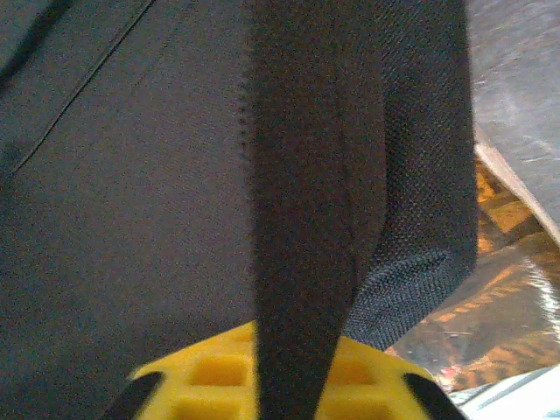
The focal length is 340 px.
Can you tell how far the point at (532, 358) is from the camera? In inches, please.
From the viewpoint of this photo, the point at (532, 358) is 7.2 inches away.
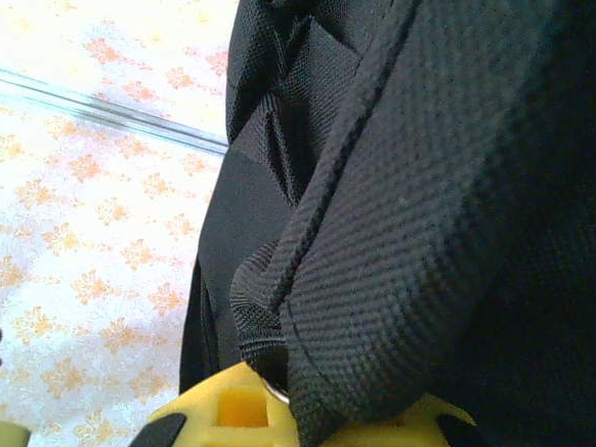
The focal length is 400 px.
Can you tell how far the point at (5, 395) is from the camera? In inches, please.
From the viewpoint of this photo, the point at (5, 395) is 23.3 inches away.
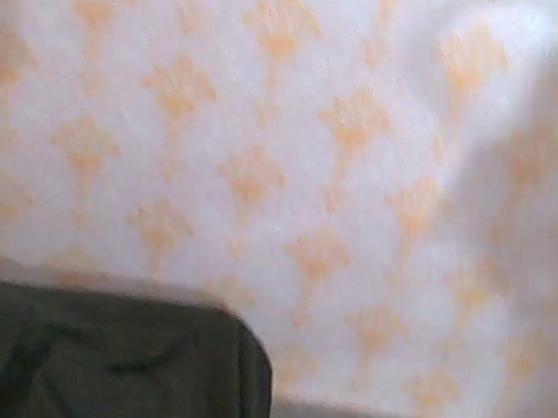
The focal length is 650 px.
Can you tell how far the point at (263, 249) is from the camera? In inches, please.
From the viewpoint of this photo, the point at (263, 249) is 22.6 inches away.
